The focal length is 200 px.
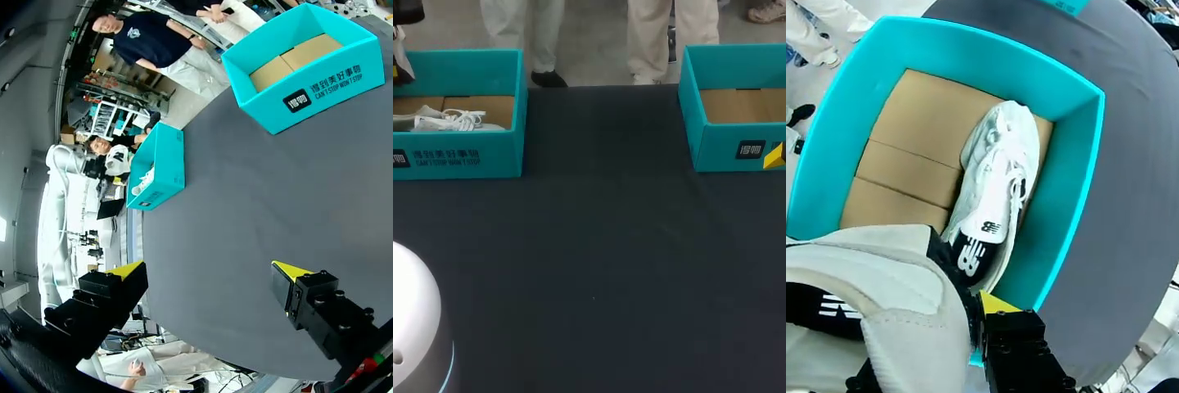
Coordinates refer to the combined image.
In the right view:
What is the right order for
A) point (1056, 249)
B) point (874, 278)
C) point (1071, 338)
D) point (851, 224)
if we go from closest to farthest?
point (874, 278) < point (1056, 249) < point (851, 224) < point (1071, 338)

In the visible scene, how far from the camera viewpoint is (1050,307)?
343 mm

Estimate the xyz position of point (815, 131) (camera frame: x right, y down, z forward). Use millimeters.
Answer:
(-172, -75, 152)

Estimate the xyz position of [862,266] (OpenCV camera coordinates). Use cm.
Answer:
(-4.9, 2.9, 7.0)

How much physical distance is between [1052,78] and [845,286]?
0.285 metres

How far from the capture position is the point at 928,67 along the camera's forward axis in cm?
27.5

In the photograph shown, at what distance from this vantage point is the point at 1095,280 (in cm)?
35.9

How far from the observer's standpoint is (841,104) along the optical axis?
175 mm

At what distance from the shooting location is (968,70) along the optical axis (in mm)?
262

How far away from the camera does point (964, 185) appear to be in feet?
0.759

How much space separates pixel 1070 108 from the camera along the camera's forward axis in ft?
0.861

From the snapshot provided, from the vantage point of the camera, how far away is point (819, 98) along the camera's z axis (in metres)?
0.266

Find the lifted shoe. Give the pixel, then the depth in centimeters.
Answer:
(847, 286), 6.0 centimeters

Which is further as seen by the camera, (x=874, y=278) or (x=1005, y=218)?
(x=1005, y=218)

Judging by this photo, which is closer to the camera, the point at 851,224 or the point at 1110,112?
the point at 851,224

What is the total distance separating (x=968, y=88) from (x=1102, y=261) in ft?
1.383

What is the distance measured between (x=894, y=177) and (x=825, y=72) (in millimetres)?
302

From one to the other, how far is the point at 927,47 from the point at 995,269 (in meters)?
0.313
